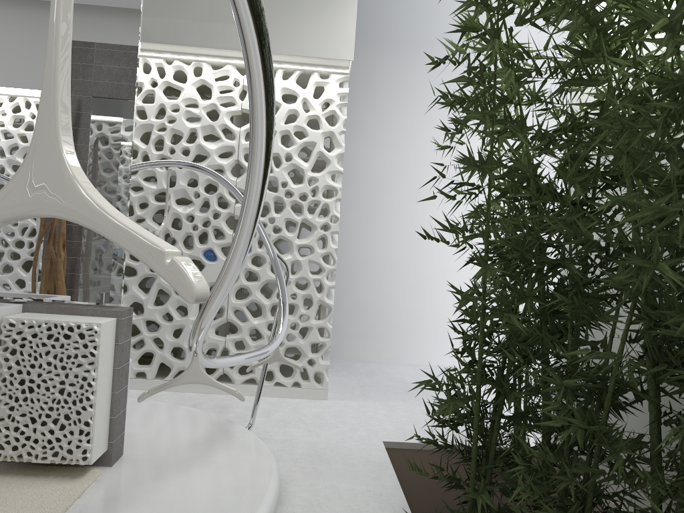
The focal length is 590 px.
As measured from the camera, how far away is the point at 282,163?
221 inches

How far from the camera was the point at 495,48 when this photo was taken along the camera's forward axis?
243 centimetres

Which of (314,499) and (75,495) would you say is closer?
(75,495)

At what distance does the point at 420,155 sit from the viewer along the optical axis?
7.97 m

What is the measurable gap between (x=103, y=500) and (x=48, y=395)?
0.58 m

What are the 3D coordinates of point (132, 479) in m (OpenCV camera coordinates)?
(-1.08, 1.15, 3.05)

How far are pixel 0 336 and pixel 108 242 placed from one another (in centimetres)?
73

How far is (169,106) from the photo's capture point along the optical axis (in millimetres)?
5546

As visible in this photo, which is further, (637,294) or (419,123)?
(419,123)

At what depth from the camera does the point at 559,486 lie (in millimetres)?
2334

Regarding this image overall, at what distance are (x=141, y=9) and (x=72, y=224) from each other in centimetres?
126

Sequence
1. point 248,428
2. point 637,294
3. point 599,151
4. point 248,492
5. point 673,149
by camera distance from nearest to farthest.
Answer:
1. point 673,149
2. point 637,294
3. point 599,151
4. point 248,492
5. point 248,428

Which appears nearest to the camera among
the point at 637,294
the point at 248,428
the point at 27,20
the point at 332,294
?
the point at 637,294

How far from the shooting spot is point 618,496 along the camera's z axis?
8.31ft

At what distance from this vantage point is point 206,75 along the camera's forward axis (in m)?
5.56

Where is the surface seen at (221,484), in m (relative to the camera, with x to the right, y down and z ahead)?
(-0.62, 1.18, 3.07)

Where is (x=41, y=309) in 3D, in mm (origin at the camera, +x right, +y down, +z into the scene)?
(-1612, 284, 3173)

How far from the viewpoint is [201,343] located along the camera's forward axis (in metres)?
2.36

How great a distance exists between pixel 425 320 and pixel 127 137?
5429 millimetres

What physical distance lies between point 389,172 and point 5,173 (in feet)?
17.5

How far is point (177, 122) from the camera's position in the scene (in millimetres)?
5550

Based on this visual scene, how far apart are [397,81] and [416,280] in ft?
8.81

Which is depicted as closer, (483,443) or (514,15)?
(483,443)
